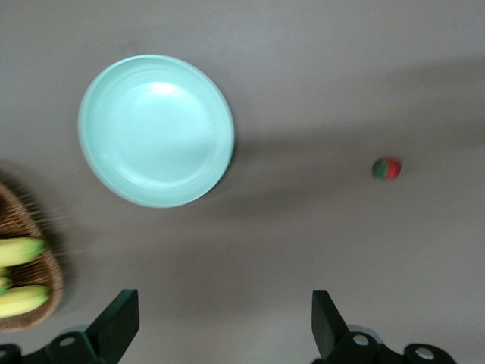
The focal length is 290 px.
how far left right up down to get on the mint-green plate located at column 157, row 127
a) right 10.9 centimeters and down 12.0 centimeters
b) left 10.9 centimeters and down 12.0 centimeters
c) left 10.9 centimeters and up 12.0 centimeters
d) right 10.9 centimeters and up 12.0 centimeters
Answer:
c
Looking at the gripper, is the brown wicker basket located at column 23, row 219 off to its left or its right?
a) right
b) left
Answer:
b
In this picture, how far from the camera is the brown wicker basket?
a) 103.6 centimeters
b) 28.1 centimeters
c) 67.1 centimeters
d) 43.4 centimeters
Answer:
d
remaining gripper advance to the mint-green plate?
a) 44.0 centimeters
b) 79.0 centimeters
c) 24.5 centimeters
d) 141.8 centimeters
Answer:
c
